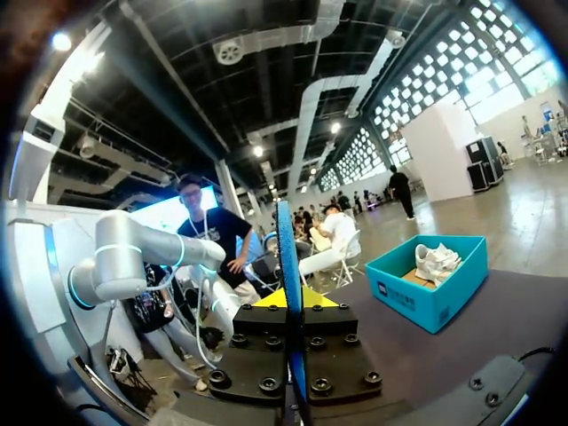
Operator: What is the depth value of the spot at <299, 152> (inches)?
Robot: 279.9 inches
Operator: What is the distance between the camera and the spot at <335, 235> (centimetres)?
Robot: 230.0 centimetres
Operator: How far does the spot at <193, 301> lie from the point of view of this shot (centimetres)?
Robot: 282.9 centimetres
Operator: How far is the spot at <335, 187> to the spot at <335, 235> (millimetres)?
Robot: 5473 millimetres
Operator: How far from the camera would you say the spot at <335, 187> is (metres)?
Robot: 7.455 metres
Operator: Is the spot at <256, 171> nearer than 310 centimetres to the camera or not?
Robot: Nope
